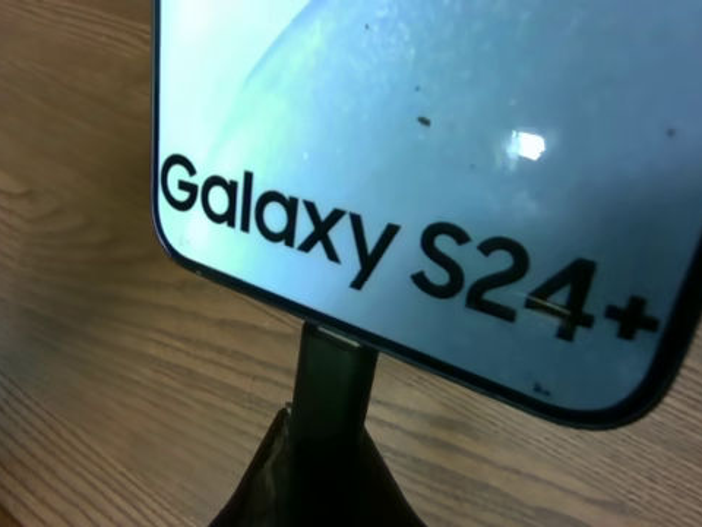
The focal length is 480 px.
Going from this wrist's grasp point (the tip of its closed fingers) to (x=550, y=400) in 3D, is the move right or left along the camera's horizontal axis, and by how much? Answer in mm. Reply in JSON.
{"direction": "right", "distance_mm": 27}

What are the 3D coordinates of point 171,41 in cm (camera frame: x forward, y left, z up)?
(6.5, 2.5, 3.1)

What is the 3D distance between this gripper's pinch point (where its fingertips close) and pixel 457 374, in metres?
0.05

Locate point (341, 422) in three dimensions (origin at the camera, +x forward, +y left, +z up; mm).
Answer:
(73, 2, -25)

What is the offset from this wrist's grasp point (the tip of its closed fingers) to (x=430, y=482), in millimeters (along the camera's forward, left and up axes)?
(146, -44, -76)

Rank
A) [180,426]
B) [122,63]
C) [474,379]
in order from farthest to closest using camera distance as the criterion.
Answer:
[122,63]
[180,426]
[474,379]

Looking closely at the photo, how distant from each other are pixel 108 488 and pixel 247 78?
300mm

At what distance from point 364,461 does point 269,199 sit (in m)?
0.04

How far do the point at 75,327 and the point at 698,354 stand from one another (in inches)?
14.30

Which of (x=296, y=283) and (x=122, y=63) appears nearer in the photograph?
(x=296, y=283)

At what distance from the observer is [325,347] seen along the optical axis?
2.77 inches

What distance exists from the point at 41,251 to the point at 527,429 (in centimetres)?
34.4

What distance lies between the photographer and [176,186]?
0.07 metres

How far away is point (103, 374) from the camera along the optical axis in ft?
0.98

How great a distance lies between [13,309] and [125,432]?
0.13 metres

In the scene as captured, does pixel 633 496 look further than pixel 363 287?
Yes

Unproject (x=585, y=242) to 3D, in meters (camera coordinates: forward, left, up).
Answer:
(0.050, -0.024, 0.002)

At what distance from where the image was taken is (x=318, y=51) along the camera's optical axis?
5.7 cm

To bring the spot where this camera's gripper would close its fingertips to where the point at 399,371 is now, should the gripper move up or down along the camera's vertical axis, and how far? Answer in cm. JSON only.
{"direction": "down", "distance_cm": 2.4}

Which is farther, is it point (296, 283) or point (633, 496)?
point (633, 496)

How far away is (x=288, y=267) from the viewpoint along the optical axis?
6.5 cm

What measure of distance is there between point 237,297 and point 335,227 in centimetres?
24.4

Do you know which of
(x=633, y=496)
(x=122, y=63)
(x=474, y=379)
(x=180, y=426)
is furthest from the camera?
(x=122, y=63)

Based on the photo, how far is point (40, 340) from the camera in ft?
1.04

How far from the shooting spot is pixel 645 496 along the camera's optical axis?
22.1cm

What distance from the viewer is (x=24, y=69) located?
399mm

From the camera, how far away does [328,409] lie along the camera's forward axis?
0.07 m
